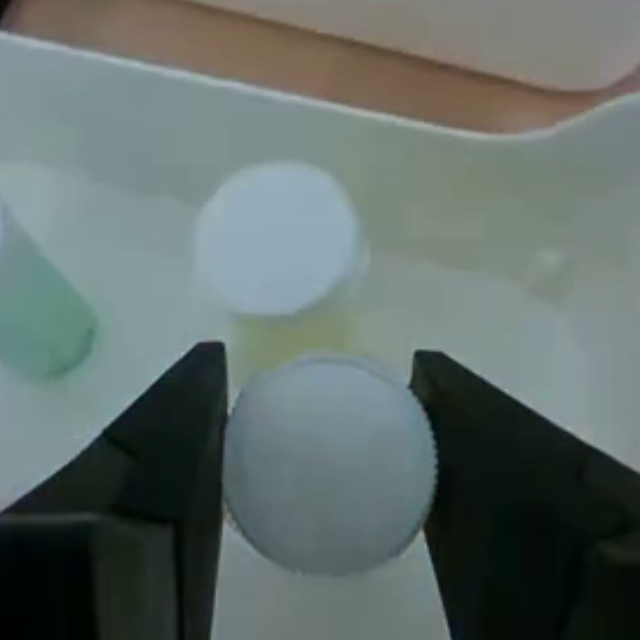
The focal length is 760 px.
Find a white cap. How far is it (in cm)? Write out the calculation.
Location: (331, 458)
Endpoints: (329, 357), (329, 573)
Size in pixels = 573 - 357 = 216 px
True size ≈ 2.4 cm
Depth = focal length × true size / size in pixels = 760 × 2.4 / 216 = 8.4 cm
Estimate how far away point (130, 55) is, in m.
0.218
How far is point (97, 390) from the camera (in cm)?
18.1
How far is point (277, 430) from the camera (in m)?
0.087
